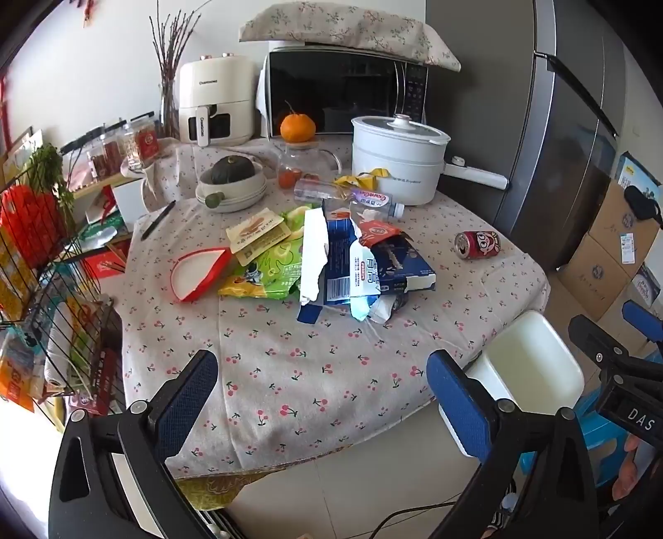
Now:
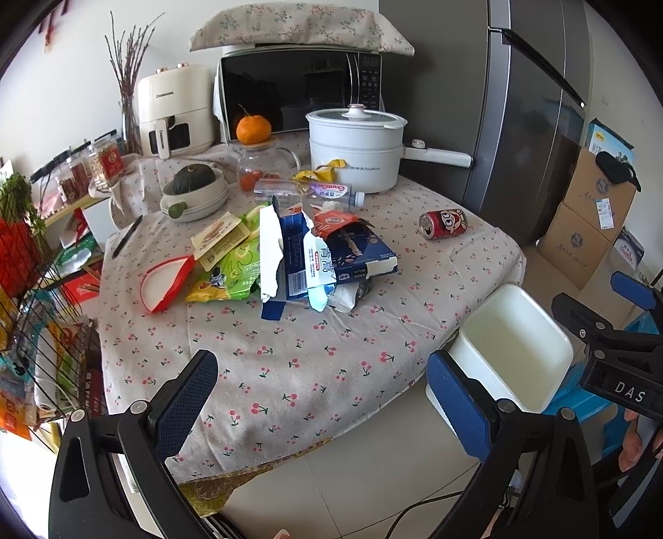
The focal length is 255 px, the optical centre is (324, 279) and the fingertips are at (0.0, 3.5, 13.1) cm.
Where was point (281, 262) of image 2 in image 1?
[324, 267]
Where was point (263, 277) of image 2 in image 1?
[304, 279]
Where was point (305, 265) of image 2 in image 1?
[349, 273]
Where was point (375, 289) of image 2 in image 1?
[410, 303]
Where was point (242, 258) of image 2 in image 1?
[282, 257]
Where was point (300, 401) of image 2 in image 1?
[330, 407]
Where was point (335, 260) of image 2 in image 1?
[378, 271]
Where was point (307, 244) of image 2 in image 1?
[353, 252]
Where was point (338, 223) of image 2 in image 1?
[382, 234]
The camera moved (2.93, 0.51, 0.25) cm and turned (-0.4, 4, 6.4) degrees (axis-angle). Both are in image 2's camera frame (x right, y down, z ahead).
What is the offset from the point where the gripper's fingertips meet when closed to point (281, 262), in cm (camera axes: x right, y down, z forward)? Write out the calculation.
Same point in image 1: (324, 267)
Lens distortion: small
Corrected for the turn = (324, 267) rotated by (0.4, -4, -6.4) degrees = (305, 266)
Disparity in x = 305 - 281 = 24 px
Pixels from centre = 305 - 324 = -19 px
Depth = (focal length × move right - pixels from centre × move ahead) / disparity = (255 × 2.93 - (-19) × 0.25) / 24 = (747.15 - (-4.75)) / 24 = 751.9 / 24 = 31.3 cm
Right of the camera = (x - centre x) × depth / focal length = (281 - 324) × 31.3 / 255 = -5.3 cm
Down from the camera = (y - centre y) × depth / focal length = (262 - 279) × 31.3 / 255 = -2.1 cm
Offset = (right, down, depth) - fingertips = (-5.3, -2.1, 31.3) - (0.0, 3.5, 13.1) = (-5.3, -5.6, 18.2) cm
If I closed now, would that point be between the fingertips? no
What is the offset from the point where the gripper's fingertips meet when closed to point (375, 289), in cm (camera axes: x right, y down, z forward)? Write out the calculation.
Same point in image 1: (410, 303)
Lens distortion: too large to triangulate
Depth ≈ 36.7 cm
Right of the camera = (x - centre x) × depth / focal length = (375 - 324) × 36.7 / 255 = 7.3 cm
Down from the camera = (y - centre y) × depth / focal length = (289 - 279) × 36.7 / 255 = 1.4 cm
Offset = (right, down, depth) - fingertips = (7.3, 1.4, 36.7) - (0.0, 3.5, 13.1) = (7.3, -2.1, 23.6) cm
If I closed now, would that point be between the fingertips? no
